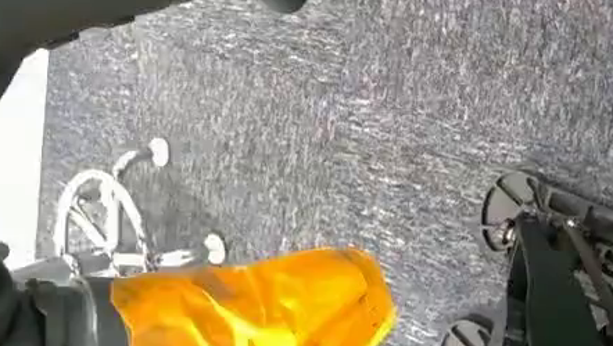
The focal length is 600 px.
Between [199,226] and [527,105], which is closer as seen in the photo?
[527,105]

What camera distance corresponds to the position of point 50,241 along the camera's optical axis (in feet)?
3.98

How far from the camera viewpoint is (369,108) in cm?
68.9

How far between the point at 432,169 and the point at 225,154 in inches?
13.17

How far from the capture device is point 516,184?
57.0 cm

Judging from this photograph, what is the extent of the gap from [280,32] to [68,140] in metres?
0.56

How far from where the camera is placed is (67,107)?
1136 mm

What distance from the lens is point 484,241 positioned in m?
0.61

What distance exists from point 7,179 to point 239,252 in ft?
2.00

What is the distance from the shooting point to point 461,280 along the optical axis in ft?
2.09

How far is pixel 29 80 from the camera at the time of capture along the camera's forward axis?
3.882 feet

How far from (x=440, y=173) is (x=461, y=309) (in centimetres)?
14.9

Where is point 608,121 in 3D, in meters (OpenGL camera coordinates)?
(0.275, 0.046, -0.511)

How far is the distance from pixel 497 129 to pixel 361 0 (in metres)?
0.23

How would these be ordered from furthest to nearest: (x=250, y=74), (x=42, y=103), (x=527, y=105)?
1. (x=42, y=103)
2. (x=250, y=74)
3. (x=527, y=105)

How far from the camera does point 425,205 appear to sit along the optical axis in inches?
25.75

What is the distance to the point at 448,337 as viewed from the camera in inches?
25.51

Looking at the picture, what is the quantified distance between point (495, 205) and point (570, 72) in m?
0.15

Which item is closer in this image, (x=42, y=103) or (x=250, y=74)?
(x=250, y=74)

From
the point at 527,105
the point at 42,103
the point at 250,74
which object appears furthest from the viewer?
the point at 42,103

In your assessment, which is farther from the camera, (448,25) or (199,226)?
(199,226)

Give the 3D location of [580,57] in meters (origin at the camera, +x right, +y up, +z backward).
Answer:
(0.255, 0.107, -0.520)

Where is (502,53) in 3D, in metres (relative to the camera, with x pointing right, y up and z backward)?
(0.197, 0.120, -0.571)
